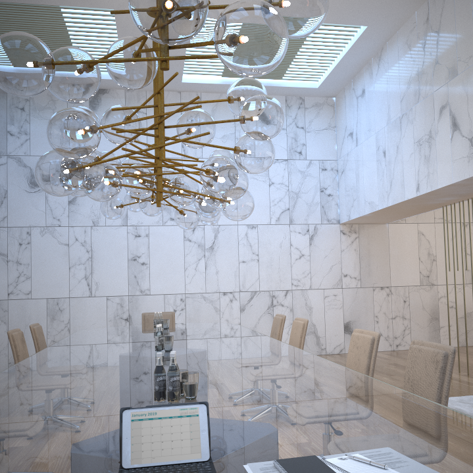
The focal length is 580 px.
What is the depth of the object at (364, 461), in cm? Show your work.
Endpoints: (345, 454), (389, 468)
Actual size ~ 12.6 cm
Size in pixels = sqrt((389 - 345)**2 + (468 - 454)**2) = 46 px
Distance from the camera = focal length * actual size / size in pixels = 580 * 12.6 / 46 = 158.9 cm
